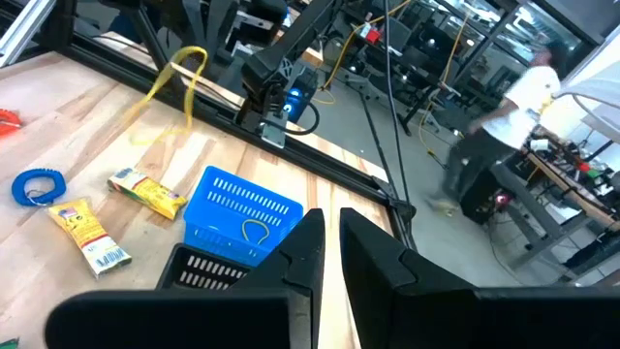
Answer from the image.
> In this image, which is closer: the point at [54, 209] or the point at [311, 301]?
The point at [311, 301].
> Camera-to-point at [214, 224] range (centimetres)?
~44.4 centimeters.
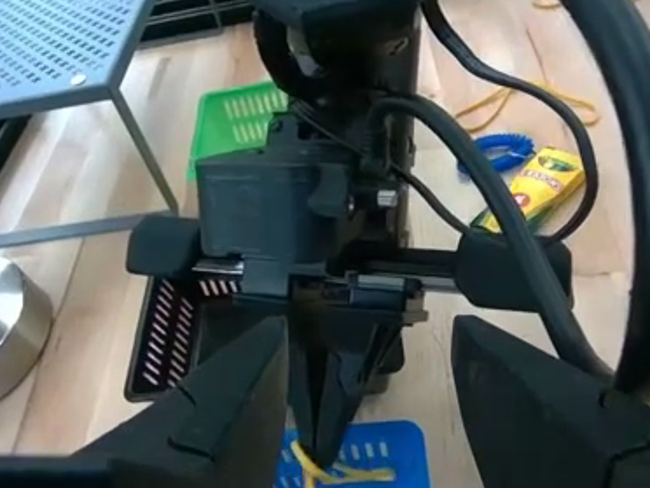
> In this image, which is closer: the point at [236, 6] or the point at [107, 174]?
The point at [107, 174].
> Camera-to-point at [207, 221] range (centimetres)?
~18.7 centimeters.
